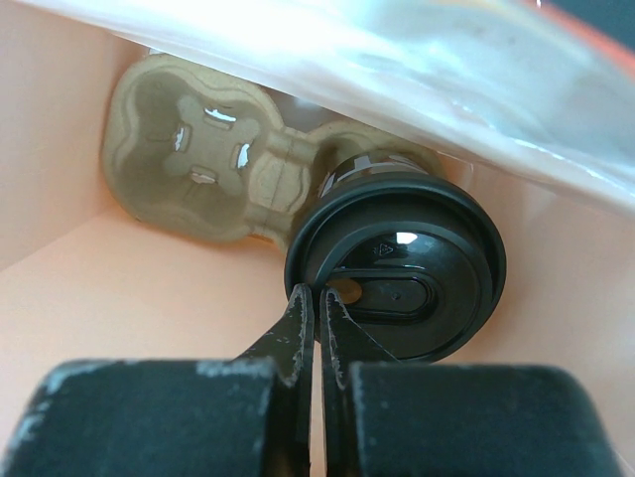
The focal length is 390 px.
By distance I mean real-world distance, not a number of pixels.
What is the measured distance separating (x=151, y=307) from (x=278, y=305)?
0.233 ft

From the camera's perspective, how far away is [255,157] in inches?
9.63

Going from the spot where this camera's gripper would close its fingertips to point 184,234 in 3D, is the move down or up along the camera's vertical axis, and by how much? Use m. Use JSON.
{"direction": "up", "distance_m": 0.025}

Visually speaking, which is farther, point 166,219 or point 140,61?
point 166,219

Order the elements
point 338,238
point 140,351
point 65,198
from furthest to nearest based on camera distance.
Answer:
point 65,198 → point 140,351 → point 338,238

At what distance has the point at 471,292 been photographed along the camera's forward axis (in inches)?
5.83

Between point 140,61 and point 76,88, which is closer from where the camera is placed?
point 76,88

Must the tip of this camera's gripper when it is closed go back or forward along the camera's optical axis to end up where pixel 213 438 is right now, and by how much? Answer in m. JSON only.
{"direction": "back", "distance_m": 0.116}

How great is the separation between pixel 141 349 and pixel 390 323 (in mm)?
116

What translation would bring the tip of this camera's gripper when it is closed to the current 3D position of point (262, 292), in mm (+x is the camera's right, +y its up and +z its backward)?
(-35, -11, -91)

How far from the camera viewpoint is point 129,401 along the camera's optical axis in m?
0.032

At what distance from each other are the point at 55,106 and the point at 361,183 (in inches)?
6.13

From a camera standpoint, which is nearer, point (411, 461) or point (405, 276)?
point (411, 461)

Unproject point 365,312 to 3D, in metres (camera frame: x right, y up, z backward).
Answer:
(0.018, -0.028, -0.156)

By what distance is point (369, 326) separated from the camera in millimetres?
156

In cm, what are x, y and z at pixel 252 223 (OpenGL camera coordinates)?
(-4.5, 1.3, -25.3)

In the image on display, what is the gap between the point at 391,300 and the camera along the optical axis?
15.3cm

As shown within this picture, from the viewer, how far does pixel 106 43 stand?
0.682ft

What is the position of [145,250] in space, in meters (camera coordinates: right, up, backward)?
(-0.108, -0.005, -0.236)

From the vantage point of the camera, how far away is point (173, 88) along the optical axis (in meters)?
0.236

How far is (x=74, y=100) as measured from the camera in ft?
0.650

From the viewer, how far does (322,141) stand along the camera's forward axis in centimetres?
23.3

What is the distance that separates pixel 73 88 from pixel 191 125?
0.071m

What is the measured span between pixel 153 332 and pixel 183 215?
0.085 meters

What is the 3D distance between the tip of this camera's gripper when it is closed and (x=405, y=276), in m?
0.034

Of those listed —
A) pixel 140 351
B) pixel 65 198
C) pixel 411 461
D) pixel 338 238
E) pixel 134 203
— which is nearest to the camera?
pixel 411 461

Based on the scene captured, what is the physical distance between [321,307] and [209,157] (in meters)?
0.177
